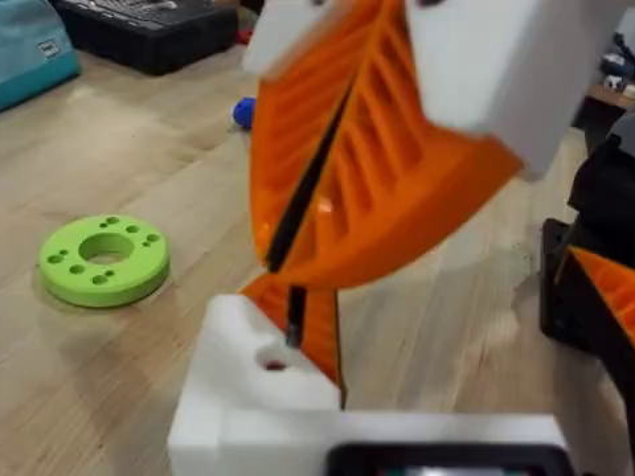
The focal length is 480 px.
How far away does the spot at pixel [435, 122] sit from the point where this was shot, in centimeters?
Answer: 11.0 centimeters
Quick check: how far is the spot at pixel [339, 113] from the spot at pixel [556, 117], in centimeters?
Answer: 6.1 centimeters
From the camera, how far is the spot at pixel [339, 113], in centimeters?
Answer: 14.7 centimeters
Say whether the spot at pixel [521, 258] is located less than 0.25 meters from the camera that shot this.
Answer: No
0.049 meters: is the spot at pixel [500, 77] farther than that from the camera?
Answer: Yes
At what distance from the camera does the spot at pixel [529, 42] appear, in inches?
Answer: 4.0 inches
